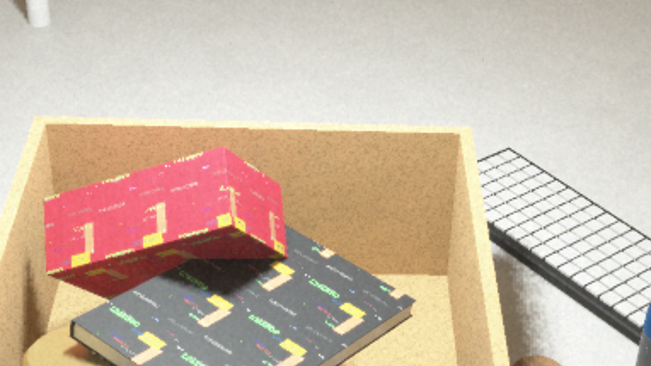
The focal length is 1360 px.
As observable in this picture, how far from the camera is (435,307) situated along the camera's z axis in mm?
1307

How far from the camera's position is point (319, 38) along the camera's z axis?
1.767 meters

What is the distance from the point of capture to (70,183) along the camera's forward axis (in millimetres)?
1289

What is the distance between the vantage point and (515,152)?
4.998 feet

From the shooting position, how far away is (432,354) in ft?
4.097

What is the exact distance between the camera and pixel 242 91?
1.649 metres

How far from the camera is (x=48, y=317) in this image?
1.278 metres
